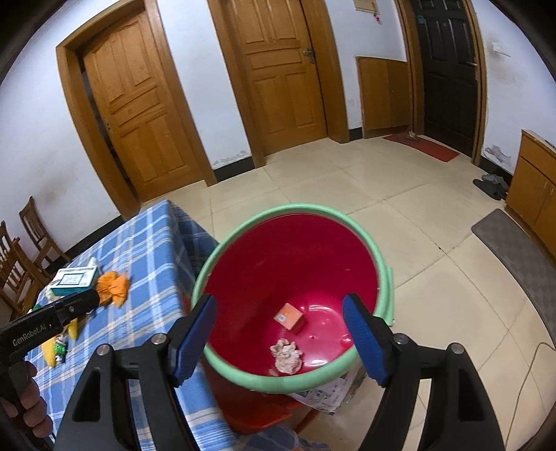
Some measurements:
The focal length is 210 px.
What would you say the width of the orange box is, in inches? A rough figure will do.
2 inches
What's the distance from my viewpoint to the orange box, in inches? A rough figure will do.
16 inches
